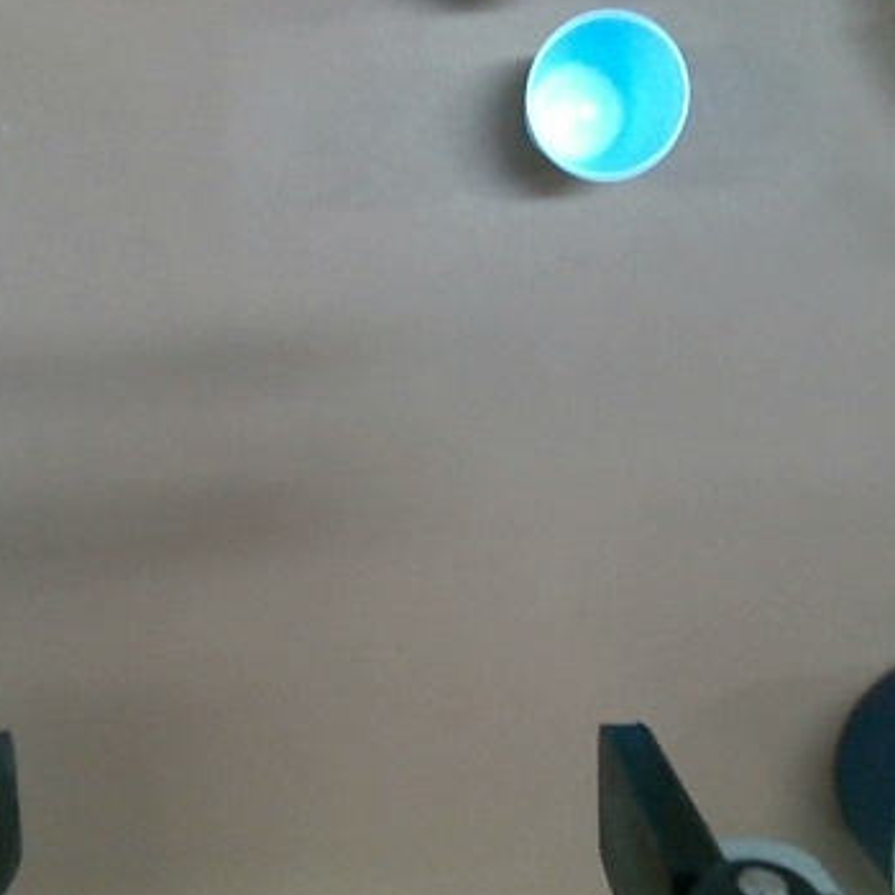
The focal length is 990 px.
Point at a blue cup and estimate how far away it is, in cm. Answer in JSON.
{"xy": [607, 93], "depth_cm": 52.9}
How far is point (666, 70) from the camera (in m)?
0.49
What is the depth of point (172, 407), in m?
0.57
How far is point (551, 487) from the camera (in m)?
0.58
